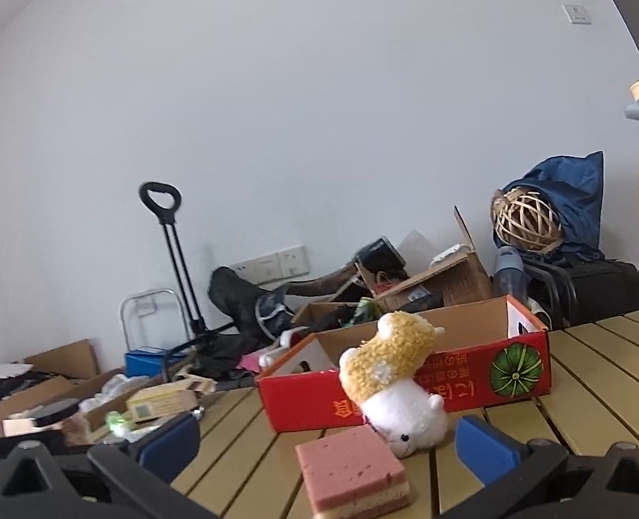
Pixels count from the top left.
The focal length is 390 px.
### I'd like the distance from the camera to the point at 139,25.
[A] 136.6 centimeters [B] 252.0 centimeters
A

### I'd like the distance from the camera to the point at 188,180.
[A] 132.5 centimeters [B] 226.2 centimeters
A

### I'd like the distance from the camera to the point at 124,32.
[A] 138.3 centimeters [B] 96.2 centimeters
A

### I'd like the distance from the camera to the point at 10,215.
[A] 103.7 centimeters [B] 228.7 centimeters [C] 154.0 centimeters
C

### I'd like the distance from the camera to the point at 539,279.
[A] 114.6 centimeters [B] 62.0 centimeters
B

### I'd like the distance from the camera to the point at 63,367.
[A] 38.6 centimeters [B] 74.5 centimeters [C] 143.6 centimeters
C

